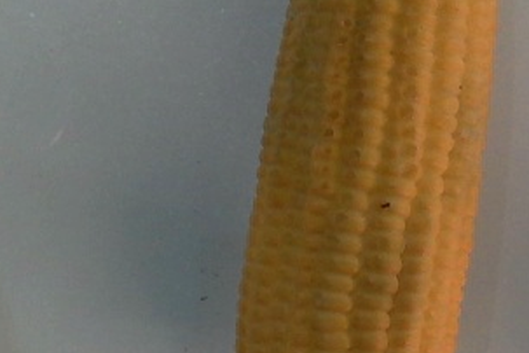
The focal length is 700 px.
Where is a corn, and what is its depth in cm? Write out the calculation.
Position in the image: (374, 151)
Edge pixels: (259, 163), (481, 174)
Size in the image = sqrt((481 - 259)^2 + (174 - 163)^2) = 222 px
True size ≈ 4.8 cm
Distance from the camera = focal length * true size / size in the image = 700 * 4.8 / 222 = 15.1 cm
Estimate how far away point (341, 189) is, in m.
0.141
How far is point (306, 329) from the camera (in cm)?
14.4
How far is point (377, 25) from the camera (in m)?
0.138
